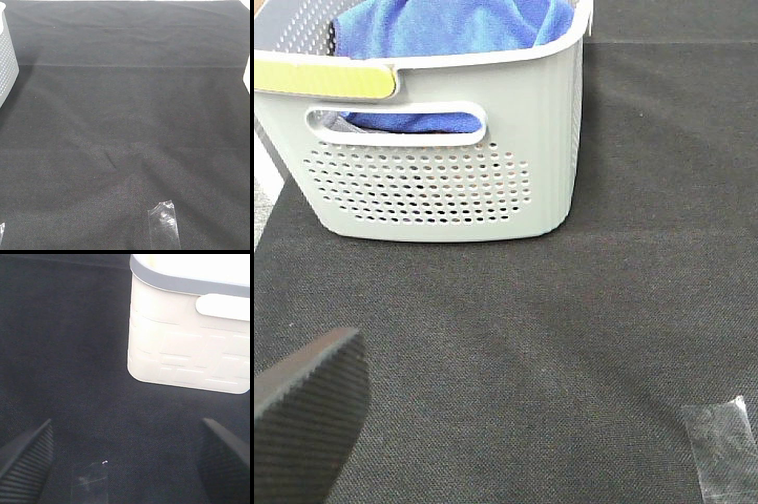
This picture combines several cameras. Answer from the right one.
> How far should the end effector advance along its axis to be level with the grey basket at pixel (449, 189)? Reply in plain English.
The remaining forward travel before the fingers are even with the grey basket at pixel (449, 189) is 0.306 m.
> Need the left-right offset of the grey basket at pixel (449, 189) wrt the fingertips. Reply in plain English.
The left/right gap between the gripper fingers and the grey basket at pixel (449, 189) measures 0.096 m left.
